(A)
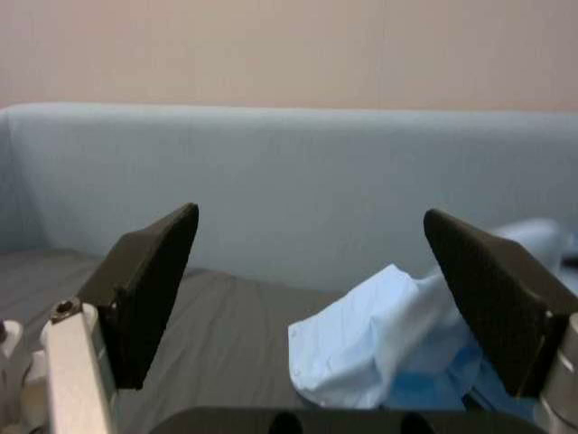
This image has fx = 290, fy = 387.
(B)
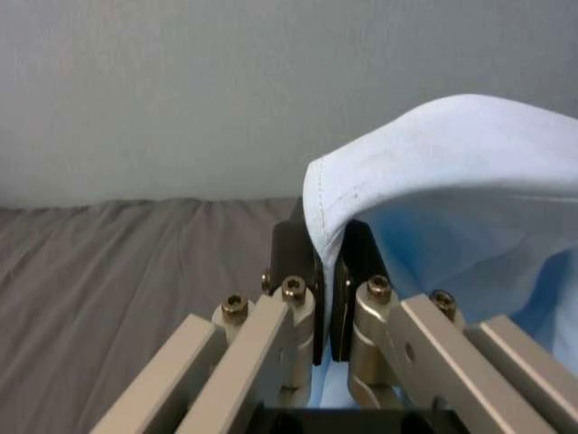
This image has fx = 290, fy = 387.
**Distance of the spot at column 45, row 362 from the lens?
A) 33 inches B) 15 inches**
B) 15 inches

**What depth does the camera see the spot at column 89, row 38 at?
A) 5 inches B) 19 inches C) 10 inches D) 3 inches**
B) 19 inches

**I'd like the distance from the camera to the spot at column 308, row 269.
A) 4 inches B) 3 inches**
A) 4 inches

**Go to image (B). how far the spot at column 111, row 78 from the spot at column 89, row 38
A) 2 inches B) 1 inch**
A) 2 inches

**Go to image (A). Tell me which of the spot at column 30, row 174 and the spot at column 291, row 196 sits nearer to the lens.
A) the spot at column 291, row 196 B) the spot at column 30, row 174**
A) the spot at column 291, row 196

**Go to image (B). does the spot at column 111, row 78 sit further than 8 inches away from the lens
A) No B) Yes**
B) Yes

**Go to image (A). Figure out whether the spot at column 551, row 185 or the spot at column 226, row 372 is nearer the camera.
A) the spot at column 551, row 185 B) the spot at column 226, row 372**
B) the spot at column 226, row 372

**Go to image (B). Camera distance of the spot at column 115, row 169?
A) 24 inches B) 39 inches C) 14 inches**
A) 24 inches

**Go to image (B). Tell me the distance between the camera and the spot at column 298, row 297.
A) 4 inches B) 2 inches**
A) 4 inches

